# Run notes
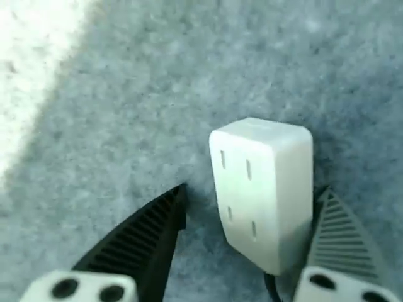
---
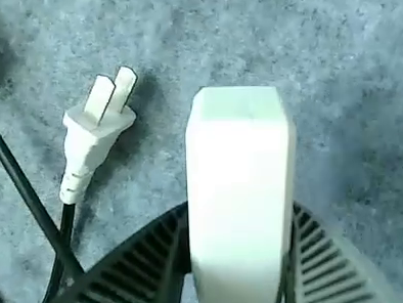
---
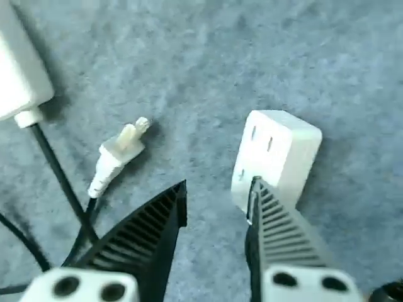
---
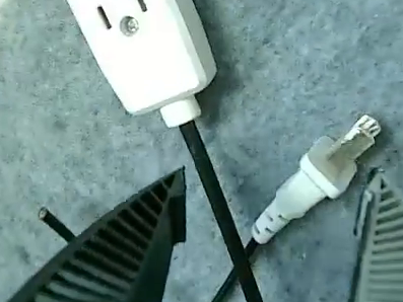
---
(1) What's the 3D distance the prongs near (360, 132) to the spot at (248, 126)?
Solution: 3.6 cm
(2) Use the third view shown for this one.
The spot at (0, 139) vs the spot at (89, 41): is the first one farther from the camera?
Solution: Yes
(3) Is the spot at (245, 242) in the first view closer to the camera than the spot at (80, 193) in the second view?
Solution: Yes
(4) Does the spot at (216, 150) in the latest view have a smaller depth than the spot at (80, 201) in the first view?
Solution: No
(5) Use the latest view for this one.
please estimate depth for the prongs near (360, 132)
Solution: 13.4 cm
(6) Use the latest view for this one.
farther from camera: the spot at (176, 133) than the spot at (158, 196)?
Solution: Yes
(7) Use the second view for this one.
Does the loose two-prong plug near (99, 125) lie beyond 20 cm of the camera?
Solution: No
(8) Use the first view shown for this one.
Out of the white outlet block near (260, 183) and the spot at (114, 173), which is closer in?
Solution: The white outlet block near (260, 183)
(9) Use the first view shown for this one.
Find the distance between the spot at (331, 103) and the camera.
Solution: 9.7 cm
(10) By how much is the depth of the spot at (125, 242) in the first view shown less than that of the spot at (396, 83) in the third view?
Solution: 3.6 cm
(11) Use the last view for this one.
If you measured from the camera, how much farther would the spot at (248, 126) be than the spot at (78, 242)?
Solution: 5.1 cm
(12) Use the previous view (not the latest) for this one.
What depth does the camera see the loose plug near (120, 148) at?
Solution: 13.8 cm
